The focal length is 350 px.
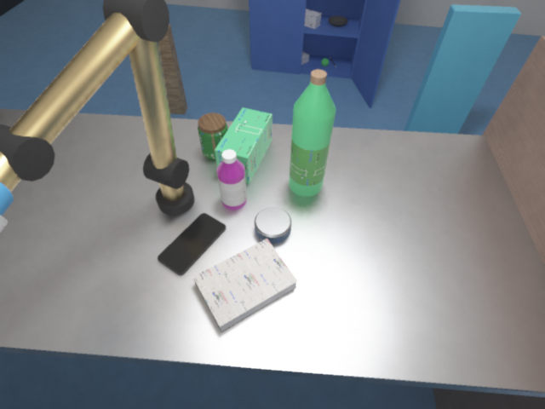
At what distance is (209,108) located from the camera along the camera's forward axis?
2.323 metres

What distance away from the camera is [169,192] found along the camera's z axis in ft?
2.660

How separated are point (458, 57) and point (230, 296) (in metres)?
1.626

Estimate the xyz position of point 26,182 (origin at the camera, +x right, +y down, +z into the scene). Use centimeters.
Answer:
(-63.2, -5.6, 91.3)

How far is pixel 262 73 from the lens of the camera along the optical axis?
2.595 m

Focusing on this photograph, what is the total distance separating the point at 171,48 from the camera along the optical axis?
195.4 centimetres

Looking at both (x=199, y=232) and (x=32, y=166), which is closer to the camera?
(x=32, y=166)

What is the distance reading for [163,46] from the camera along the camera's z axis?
193.2cm

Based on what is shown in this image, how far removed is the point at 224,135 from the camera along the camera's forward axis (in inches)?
36.34

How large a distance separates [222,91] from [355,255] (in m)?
1.956

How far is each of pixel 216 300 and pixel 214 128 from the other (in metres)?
0.435

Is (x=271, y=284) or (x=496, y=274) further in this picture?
(x=496, y=274)

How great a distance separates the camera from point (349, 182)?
0.924 m

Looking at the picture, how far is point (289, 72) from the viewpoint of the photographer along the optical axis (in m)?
2.594

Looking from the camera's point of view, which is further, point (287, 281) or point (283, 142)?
point (283, 142)

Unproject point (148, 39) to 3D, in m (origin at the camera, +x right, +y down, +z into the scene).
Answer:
(-0.196, -0.260, 0.561)

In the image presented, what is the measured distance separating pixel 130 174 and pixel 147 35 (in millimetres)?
461
